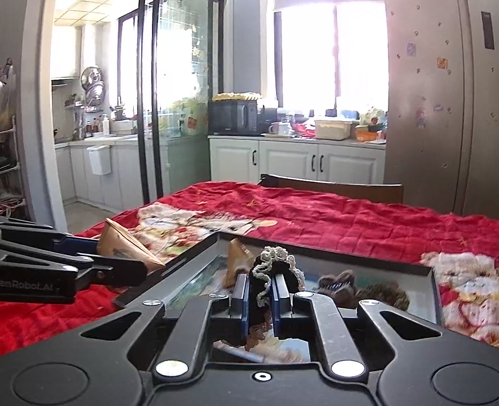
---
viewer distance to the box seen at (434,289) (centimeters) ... 29
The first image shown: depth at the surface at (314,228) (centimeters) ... 56
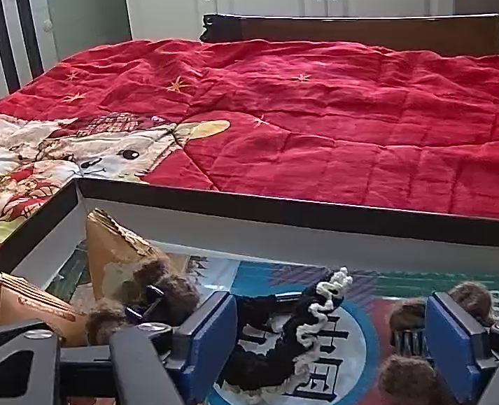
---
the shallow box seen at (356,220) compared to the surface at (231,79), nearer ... shallow box seen at (356,220)
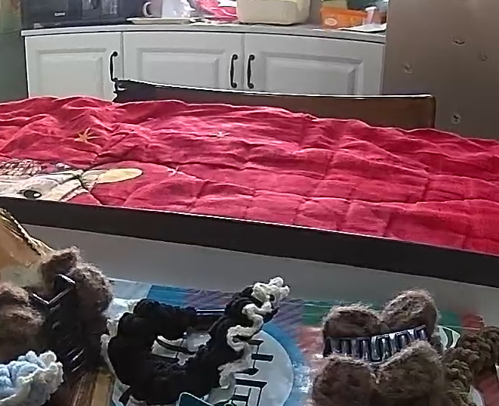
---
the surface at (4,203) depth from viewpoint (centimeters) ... 29
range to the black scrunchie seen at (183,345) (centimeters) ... 20
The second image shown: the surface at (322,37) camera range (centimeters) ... 76
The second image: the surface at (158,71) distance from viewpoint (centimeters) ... 59
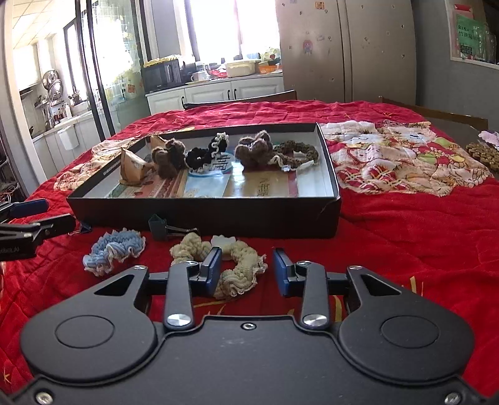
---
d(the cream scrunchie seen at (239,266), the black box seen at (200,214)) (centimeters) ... 6
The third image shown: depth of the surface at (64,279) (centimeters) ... 20
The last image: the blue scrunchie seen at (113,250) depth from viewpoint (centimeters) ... 17
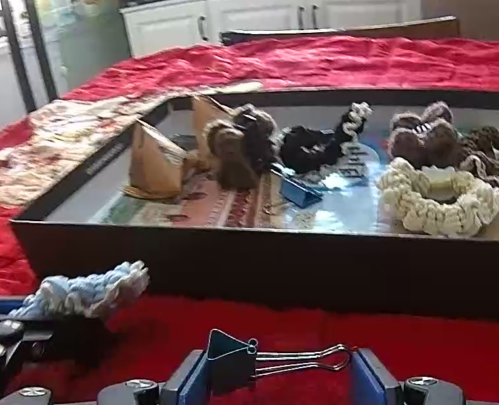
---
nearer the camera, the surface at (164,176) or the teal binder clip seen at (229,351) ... teal binder clip seen at (229,351)
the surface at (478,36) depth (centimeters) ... 132
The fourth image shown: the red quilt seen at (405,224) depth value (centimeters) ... 18
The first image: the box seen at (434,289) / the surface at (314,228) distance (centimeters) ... 29
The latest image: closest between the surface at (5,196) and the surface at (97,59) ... surface at (5,196)
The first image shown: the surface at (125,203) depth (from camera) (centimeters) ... 284
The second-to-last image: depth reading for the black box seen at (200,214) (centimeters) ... 20
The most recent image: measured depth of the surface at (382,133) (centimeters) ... 37
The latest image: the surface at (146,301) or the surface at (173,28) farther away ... surface at (173,28)
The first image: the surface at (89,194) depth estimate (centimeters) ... 324
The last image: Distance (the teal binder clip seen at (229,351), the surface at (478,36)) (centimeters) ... 148
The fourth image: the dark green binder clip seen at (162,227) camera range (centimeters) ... 20
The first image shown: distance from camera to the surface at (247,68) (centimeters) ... 245
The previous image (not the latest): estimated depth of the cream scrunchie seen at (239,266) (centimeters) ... 16
